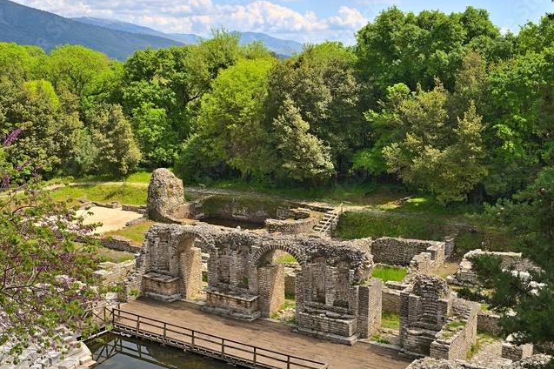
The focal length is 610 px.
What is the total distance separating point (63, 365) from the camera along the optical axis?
60.3 ft

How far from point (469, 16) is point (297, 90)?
12.1m

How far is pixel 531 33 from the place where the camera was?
114 ft

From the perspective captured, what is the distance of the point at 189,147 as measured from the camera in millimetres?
45638

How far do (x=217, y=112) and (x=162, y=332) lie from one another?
931 inches

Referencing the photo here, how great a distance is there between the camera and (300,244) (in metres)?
21.2

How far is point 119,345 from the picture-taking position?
20.6m

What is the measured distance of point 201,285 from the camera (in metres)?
25.0

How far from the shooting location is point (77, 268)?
32.2 ft

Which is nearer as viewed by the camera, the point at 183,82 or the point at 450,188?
the point at 450,188

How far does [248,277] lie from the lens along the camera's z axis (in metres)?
22.4

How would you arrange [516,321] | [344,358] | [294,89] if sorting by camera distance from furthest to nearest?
[294,89] → [344,358] → [516,321]

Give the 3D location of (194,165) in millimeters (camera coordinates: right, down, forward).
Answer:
(-6252, -1414, 46070)

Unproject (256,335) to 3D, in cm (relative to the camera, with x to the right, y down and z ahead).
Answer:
(-71, 511, 2063)

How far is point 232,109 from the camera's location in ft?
138

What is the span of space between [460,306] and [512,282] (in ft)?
40.9

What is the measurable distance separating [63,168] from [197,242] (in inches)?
1084

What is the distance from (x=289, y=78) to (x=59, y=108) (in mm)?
22673

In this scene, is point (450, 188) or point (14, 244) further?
point (450, 188)

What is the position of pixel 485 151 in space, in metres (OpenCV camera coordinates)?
(10.72, -1.67, 31.38)

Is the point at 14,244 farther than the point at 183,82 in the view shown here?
No

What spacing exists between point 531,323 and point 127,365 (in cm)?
1470

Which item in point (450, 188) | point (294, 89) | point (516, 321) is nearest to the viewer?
point (516, 321)
